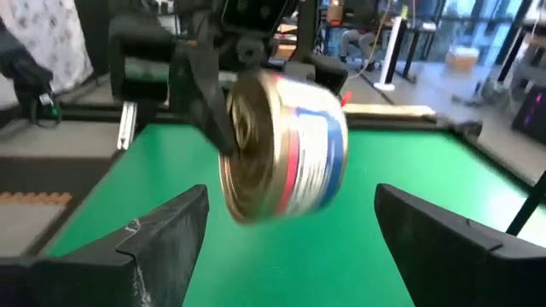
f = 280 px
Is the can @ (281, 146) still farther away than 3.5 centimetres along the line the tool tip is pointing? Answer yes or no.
No.
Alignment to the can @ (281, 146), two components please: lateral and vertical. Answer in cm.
Left by 0.6 centimetres / up by 1.4 centimetres.
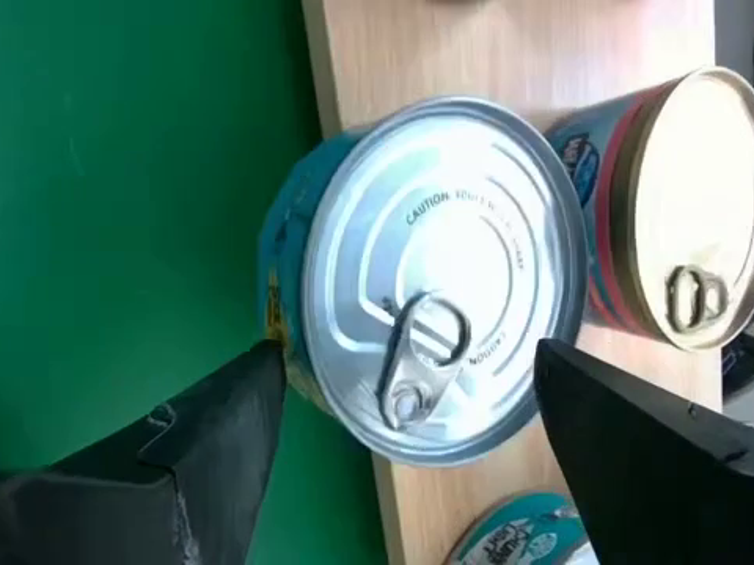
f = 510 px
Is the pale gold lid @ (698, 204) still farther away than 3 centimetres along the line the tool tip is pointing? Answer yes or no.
Yes.
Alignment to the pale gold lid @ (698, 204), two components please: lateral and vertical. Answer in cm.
Right by 8.8 centimetres / up by 2.3 centimetres.
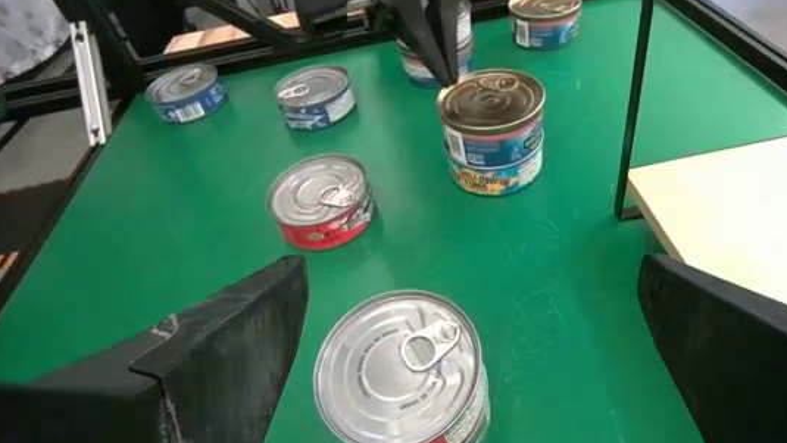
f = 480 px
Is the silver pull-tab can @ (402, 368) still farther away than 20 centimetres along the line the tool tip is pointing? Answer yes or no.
No.
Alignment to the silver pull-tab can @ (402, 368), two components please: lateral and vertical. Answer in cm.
Left by 2.7 centimetres / down by 10.8 centimetres.
